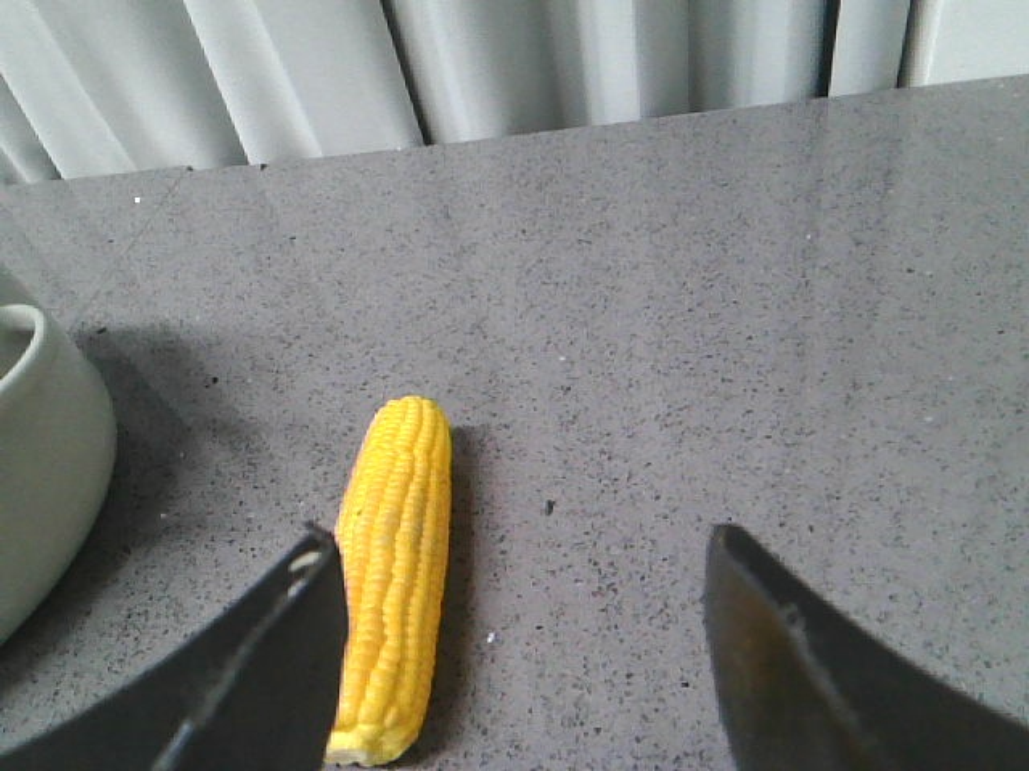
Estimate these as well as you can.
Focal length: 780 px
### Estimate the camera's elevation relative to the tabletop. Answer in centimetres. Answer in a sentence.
It's 29.7 centimetres up.

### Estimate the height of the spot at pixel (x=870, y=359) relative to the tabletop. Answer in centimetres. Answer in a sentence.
It's 0.0 centimetres up.

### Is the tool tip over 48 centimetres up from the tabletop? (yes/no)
No.

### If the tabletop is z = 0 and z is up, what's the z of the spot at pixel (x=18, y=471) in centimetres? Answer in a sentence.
It's 7.3 centimetres up.

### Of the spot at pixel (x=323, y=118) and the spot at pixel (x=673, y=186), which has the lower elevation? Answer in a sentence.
It's the spot at pixel (x=673, y=186).

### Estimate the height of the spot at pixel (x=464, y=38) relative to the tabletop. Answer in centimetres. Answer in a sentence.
It's 7.7 centimetres up.

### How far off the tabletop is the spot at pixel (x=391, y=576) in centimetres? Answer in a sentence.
Its height is 4.6 centimetres.

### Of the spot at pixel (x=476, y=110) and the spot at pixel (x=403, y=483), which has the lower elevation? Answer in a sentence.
The spot at pixel (x=476, y=110) is lower.

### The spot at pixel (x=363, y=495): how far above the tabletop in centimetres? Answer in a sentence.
Its height is 4.7 centimetres.

